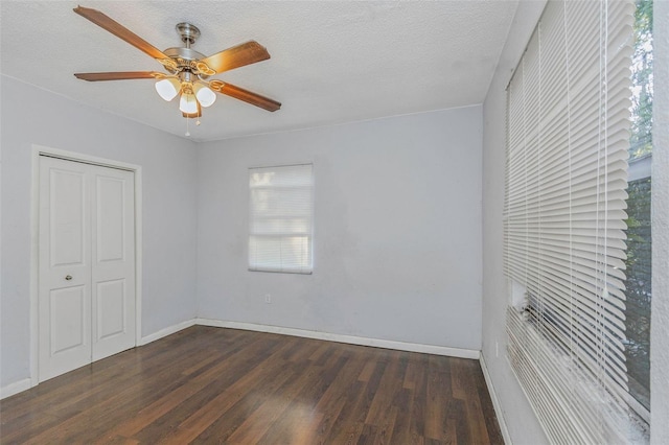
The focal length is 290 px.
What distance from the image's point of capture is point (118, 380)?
2758 mm

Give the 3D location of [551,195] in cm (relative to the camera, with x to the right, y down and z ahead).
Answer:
(91, -11, 124)

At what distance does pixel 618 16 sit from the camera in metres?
0.76

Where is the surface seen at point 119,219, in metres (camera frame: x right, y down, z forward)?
(-2.51, -0.03, 3.44)

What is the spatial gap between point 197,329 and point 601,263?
14.8 feet

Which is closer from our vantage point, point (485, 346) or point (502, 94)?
point (502, 94)

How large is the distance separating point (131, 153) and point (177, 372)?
8.33 feet

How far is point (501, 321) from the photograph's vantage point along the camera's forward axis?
2.13 meters

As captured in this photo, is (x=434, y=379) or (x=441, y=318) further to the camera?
(x=441, y=318)

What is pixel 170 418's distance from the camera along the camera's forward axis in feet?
7.22

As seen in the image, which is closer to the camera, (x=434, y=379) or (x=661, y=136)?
(x=661, y=136)

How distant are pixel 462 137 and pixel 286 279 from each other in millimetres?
2749

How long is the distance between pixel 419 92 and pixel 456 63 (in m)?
0.56

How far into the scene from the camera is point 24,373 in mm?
2590

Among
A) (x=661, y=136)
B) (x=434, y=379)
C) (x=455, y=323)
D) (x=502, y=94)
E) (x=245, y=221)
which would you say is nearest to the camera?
(x=661, y=136)

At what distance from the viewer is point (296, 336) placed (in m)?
3.84

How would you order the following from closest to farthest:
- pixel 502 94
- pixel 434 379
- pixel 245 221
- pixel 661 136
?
pixel 661 136 < pixel 502 94 < pixel 434 379 < pixel 245 221

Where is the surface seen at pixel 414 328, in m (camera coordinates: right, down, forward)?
(0.92, 1.22, 3.39)

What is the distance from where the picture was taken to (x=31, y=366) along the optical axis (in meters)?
2.64

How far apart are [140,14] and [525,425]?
3139mm

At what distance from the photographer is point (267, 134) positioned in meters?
4.08

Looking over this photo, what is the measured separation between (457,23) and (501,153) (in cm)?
95

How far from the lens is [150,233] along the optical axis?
3752mm
